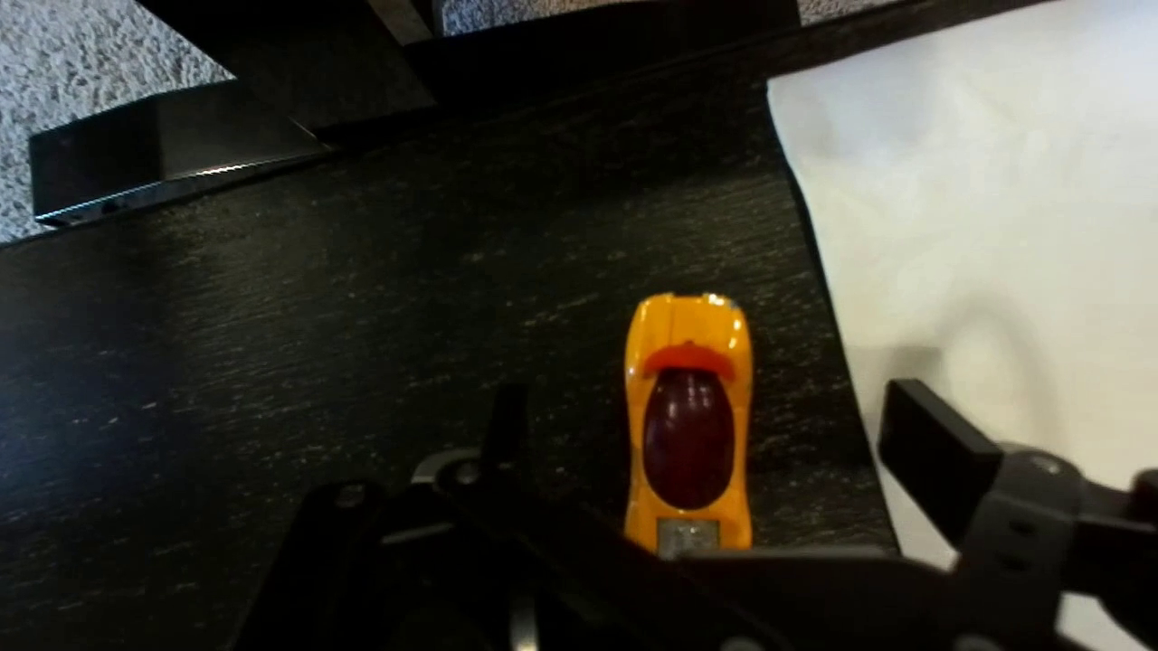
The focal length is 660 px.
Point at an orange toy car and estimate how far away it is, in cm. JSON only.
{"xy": [689, 435], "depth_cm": 15.2}
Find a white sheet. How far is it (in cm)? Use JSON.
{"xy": [976, 225], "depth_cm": 17.0}
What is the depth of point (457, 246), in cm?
18.4
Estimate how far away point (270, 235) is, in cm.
19.1
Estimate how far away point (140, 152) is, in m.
0.499
